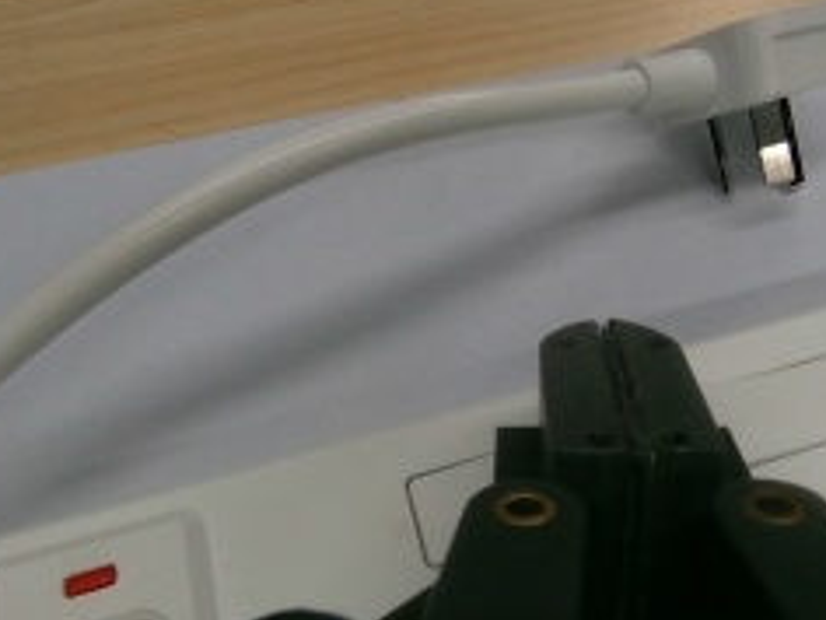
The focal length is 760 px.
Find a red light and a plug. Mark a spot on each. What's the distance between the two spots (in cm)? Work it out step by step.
Red light: at (96, 579), depth ≈ 10.1 cm
Plug: at (778, 54), depth ≈ 14.6 cm
Offset in the image plane ≈ 13.8 cm
Depth offset = 14.6 − 10.1 = 4.5 cm
Total distance = √(offset in the image plane² + depth offset²) = √(13.8² + 4.5²) = 14.5 cm
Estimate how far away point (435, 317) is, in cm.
15.5
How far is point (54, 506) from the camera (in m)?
0.133
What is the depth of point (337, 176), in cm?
17.1
